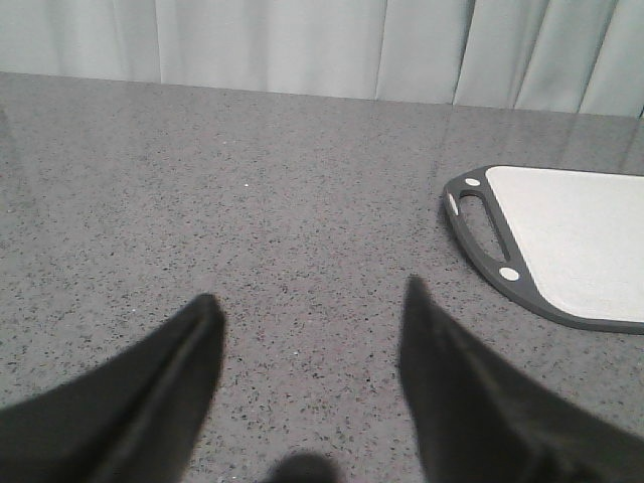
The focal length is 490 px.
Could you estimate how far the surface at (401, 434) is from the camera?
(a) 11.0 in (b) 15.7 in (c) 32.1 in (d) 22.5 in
(a) 11.0 in
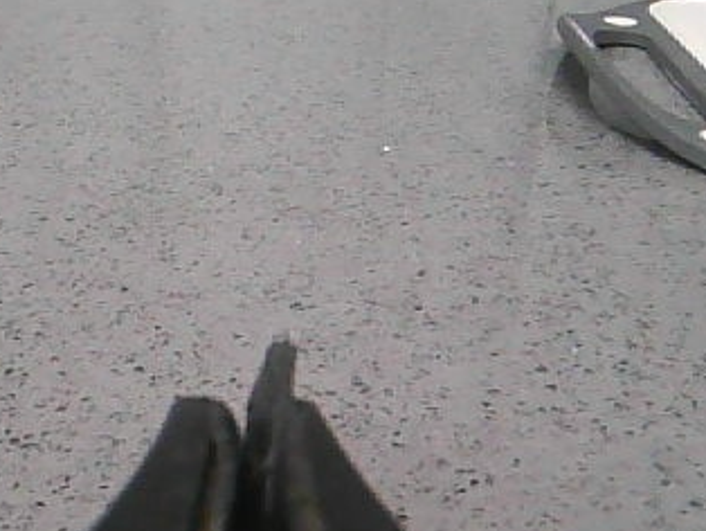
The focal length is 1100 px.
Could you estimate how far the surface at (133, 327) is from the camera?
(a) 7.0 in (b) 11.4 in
(b) 11.4 in
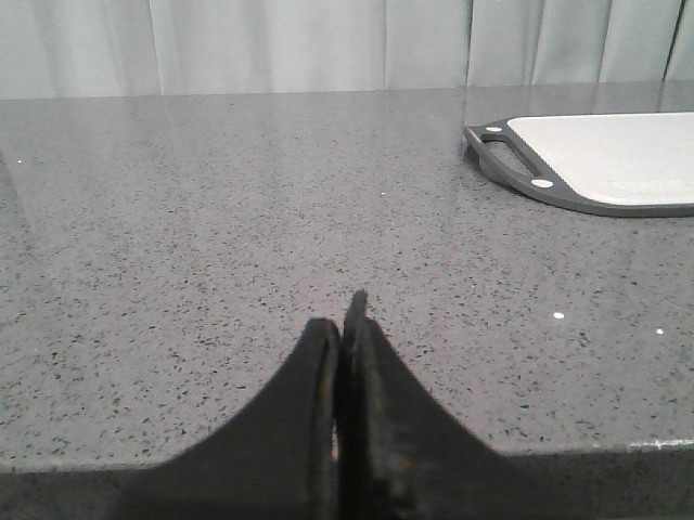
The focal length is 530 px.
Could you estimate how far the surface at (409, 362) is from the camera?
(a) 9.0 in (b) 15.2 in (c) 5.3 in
(a) 9.0 in
